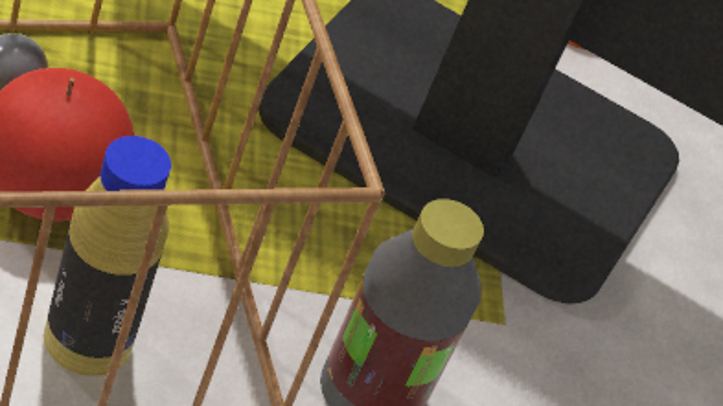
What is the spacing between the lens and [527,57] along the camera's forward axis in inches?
38.99

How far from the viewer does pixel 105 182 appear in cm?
80.7

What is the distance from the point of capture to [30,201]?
2.365ft

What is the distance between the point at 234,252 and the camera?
95.8 centimetres

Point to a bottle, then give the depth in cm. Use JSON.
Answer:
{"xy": [405, 320], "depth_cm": 85.2}

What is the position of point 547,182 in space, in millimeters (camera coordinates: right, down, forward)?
(106, -12, 1058)

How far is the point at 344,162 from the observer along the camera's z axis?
1023 millimetres

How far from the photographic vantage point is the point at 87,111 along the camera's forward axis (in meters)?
0.905

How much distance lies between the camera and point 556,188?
1.057m

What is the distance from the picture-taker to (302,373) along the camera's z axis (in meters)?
0.868
